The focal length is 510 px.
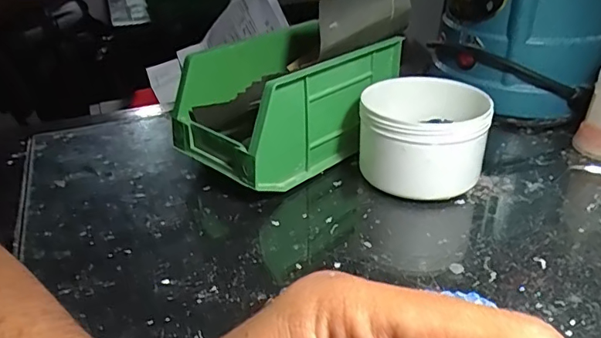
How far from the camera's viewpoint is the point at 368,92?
1.261ft

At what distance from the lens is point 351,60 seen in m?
0.384

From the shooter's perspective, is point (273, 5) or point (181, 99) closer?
point (181, 99)

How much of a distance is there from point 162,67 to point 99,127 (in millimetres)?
157

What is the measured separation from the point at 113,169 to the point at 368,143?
20.8 cm

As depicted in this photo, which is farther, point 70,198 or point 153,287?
point 70,198

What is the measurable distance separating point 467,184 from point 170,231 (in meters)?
0.209

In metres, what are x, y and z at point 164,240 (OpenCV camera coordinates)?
(-0.089, 0.047, 0.332)

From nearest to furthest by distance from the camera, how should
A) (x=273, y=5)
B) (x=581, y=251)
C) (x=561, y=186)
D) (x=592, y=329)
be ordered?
(x=592, y=329)
(x=581, y=251)
(x=561, y=186)
(x=273, y=5)

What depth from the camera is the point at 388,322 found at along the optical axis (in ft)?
0.355

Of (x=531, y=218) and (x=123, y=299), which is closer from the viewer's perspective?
(x=123, y=299)

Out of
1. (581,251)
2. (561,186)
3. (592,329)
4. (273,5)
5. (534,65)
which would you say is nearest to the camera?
(592,329)

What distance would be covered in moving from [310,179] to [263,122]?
7.7 cm

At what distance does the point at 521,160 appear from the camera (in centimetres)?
40.6

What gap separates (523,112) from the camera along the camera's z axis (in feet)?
1.496

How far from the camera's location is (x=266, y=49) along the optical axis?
0.427m

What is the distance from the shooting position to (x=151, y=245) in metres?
0.326

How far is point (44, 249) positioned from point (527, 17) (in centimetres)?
41.2

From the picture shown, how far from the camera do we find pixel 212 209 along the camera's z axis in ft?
1.185

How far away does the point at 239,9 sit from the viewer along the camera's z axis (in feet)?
2.057

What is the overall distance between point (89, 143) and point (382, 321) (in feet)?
1.338

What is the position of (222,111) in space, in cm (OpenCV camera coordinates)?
(-6.2, -4.6, 40.6)

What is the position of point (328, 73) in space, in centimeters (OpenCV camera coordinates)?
(2.1, -7.0, 37.1)
